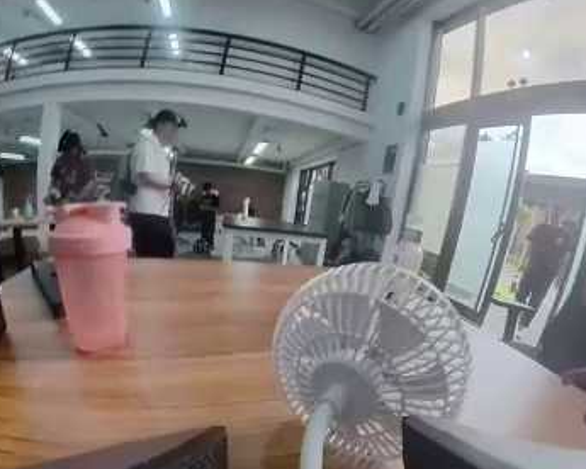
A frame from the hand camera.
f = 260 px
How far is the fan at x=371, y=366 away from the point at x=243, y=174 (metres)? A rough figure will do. 6.2
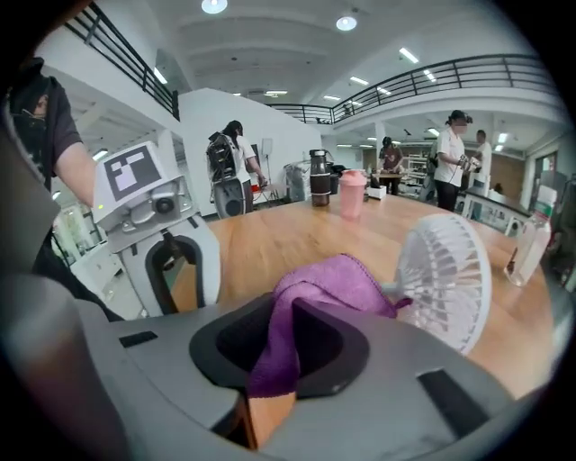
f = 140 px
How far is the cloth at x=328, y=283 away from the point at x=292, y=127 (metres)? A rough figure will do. 4.2
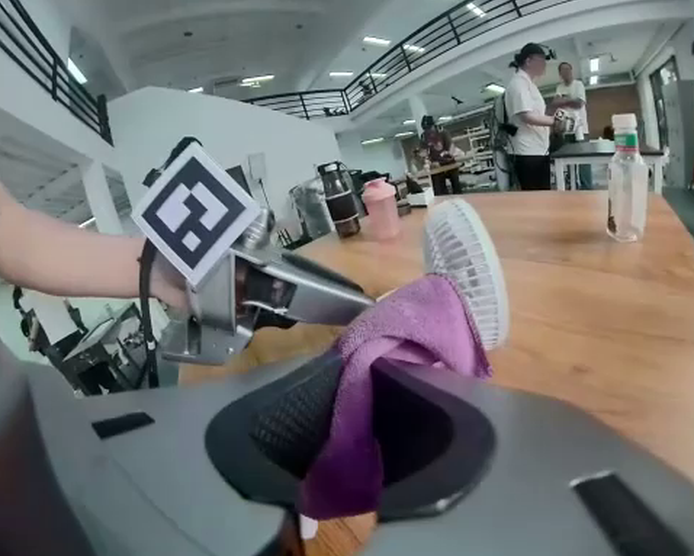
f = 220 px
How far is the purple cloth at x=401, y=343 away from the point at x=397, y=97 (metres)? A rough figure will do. 5.5
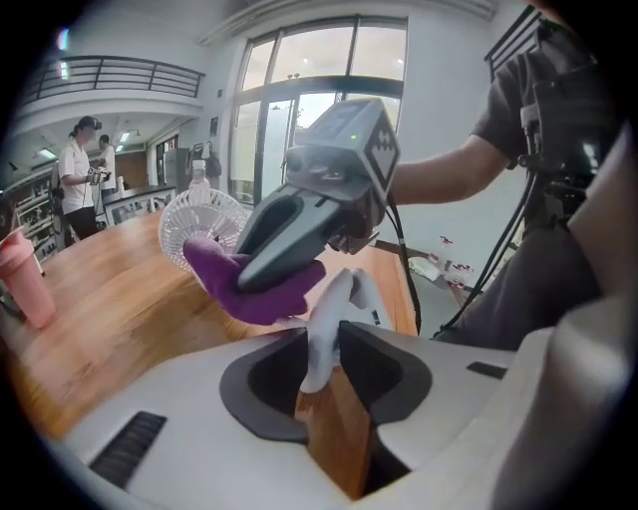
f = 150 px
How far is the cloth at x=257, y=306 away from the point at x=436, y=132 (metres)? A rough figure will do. 2.8
